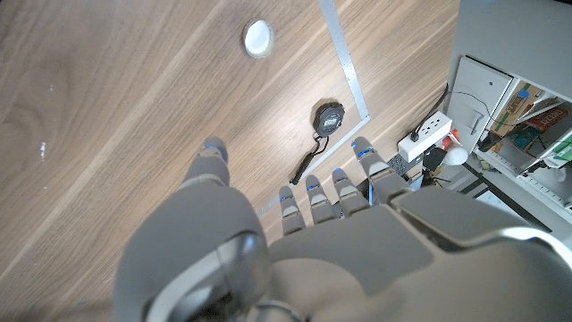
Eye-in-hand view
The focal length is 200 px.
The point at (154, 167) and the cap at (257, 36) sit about 23.9 cm from each other.
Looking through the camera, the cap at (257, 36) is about 24.7 cm away.
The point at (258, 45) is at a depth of 25.4 cm.
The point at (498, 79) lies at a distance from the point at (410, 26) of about 136.5 cm.
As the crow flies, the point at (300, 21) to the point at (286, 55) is 4.2 cm.
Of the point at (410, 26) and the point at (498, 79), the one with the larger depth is the point at (498, 79).
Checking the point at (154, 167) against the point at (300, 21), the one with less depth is the point at (300, 21).
